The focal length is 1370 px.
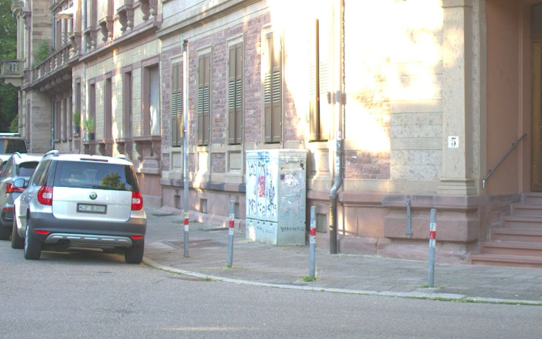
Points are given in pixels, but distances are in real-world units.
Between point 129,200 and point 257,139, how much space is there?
23.6 ft

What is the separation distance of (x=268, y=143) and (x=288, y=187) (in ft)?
4.82

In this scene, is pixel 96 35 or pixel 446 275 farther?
pixel 96 35

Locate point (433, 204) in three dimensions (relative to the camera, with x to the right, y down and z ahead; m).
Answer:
(2.40, 0.51, 20.27)

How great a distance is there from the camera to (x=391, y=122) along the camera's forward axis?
21.0 meters

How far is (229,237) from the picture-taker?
868 inches

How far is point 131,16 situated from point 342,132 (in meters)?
20.5

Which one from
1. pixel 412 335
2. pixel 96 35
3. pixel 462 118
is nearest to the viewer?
pixel 412 335

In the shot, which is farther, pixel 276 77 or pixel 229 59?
pixel 229 59

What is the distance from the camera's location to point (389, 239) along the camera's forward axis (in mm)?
21009

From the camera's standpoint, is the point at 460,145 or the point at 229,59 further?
the point at 229,59

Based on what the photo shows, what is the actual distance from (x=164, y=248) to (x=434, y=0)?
214 inches

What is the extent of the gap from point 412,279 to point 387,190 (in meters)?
4.65

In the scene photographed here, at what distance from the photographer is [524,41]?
802 inches

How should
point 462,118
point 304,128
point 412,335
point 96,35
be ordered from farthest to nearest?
1. point 96,35
2. point 304,128
3. point 462,118
4. point 412,335

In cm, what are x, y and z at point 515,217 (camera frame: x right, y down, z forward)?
(353, 69, 1983)

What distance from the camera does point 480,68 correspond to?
64.5 feet

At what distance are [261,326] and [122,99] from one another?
33.6 meters

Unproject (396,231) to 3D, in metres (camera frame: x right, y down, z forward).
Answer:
(1.91, 0.93, 20.85)

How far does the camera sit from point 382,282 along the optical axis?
16.0 metres

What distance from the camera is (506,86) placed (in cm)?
1999

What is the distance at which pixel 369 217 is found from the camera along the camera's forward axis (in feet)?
69.9

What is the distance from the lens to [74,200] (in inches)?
800
